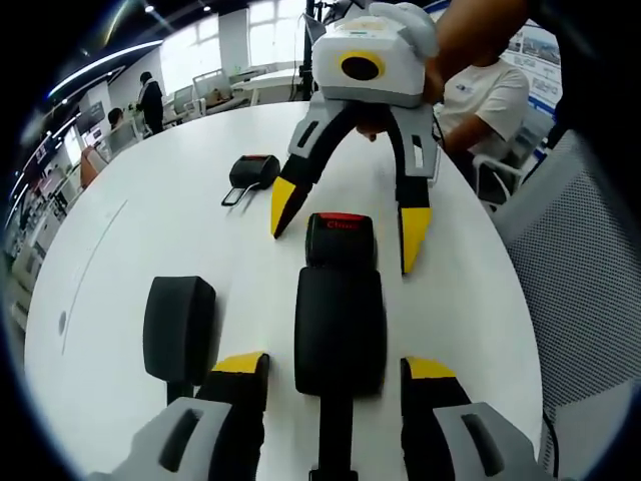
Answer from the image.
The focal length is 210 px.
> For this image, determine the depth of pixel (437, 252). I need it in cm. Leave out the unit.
17.4
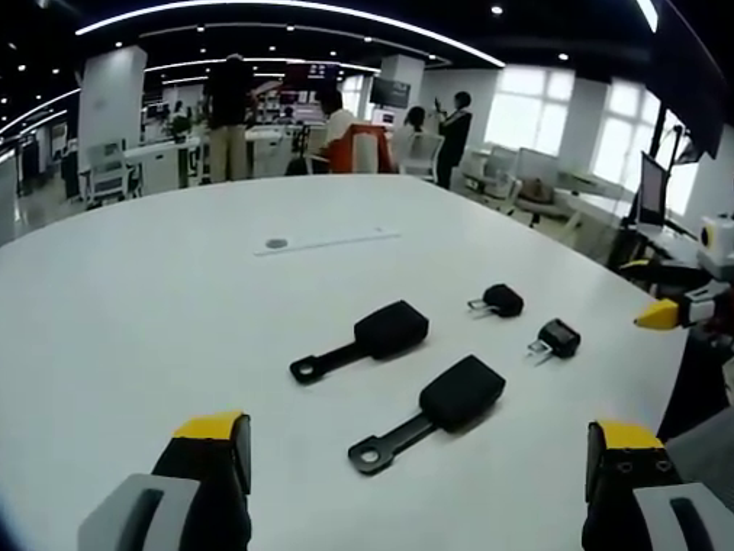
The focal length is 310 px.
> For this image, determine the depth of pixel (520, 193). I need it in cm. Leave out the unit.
277.4
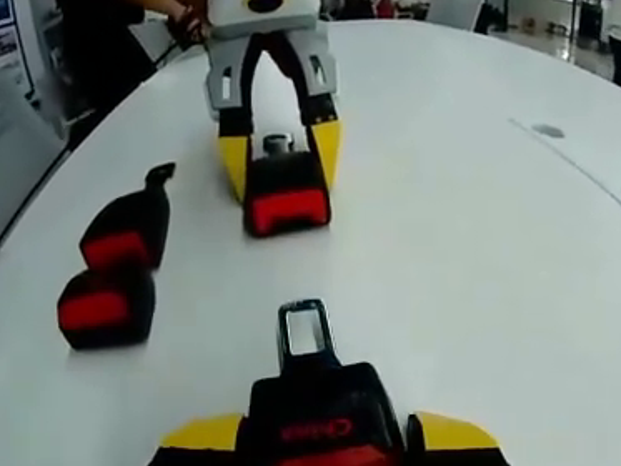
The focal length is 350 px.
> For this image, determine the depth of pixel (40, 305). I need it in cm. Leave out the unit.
18.9
